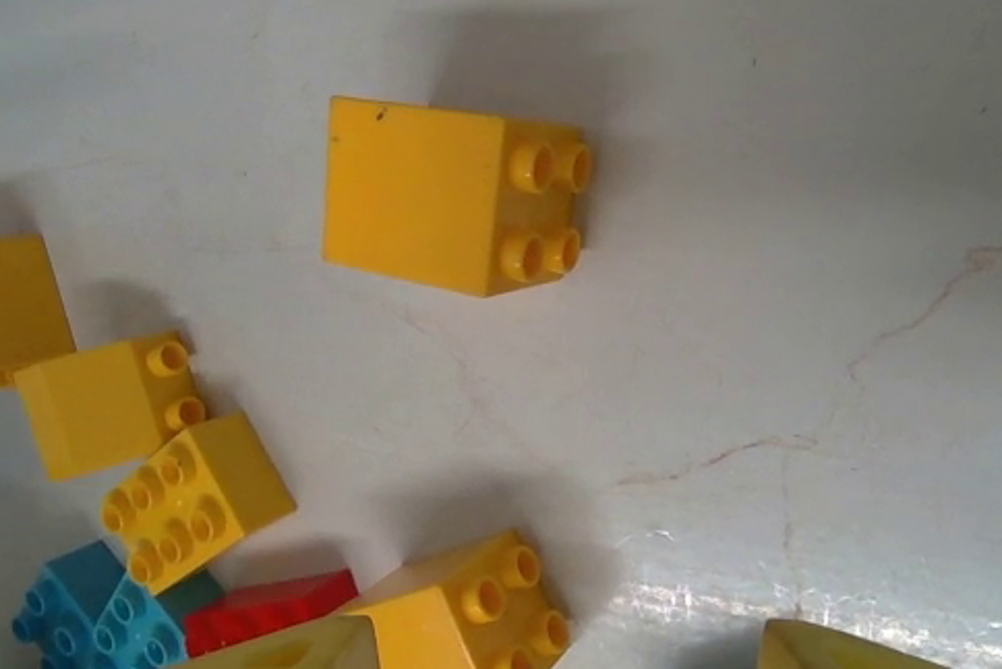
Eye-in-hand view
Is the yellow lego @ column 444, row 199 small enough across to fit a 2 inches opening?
Yes.
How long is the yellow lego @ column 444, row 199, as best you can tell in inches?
1.9
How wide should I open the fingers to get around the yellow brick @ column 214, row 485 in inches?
1.2
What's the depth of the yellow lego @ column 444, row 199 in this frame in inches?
5.7
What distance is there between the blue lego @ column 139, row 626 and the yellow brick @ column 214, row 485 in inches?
2.5
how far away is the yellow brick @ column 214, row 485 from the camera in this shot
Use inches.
8.1
